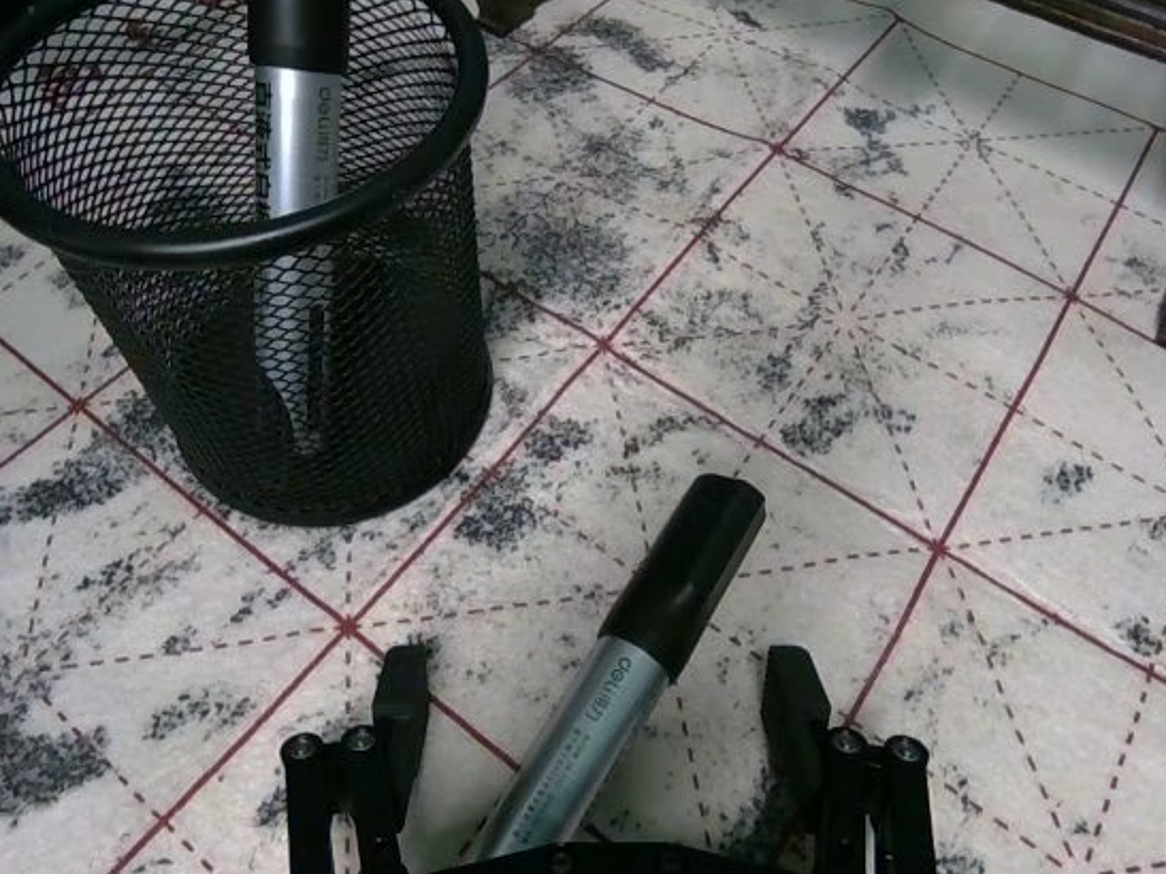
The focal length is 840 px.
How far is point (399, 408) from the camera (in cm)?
18.2
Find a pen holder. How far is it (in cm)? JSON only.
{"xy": [374, 386], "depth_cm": 17.1}
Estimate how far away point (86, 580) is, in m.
0.195
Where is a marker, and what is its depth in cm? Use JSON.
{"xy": [617, 696], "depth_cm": 16.9}
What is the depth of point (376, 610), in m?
0.192
